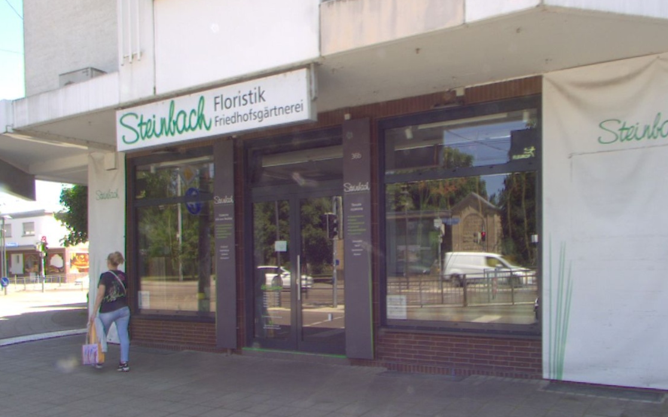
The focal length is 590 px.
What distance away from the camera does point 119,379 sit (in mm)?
7456

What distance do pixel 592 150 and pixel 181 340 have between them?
6.69m

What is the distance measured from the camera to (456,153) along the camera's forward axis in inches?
380

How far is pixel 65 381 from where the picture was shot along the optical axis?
7.46 meters

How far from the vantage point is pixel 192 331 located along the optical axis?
9.32 meters

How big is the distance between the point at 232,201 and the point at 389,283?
270 centimetres

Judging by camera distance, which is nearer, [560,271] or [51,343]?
[560,271]

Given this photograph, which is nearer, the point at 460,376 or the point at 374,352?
the point at 460,376

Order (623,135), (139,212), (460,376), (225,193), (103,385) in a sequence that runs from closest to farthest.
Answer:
(623,135), (460,376), (103,385), (225,193), (139,212)

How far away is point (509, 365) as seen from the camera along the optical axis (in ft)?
21.3

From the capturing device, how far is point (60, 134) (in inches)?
374

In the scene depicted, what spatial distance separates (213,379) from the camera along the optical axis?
23.6ft

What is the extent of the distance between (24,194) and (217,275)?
593cm

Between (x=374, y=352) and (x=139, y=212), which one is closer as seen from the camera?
(x=374, y=352)

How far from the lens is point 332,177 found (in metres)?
9.66

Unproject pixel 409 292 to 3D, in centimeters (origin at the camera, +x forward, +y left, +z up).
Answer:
(818, -106, -114)

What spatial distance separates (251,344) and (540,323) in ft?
13.9

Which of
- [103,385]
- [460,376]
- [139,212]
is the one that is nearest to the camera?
[460,376]

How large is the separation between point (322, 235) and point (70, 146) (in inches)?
258

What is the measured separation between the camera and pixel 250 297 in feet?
28.5

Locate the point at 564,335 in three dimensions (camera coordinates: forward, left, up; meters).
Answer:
(6.16, -2.51, -1.32)

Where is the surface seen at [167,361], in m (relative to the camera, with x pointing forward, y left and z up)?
(8.43, 2.41, -2.14)

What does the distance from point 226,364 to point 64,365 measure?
2481 millimetres
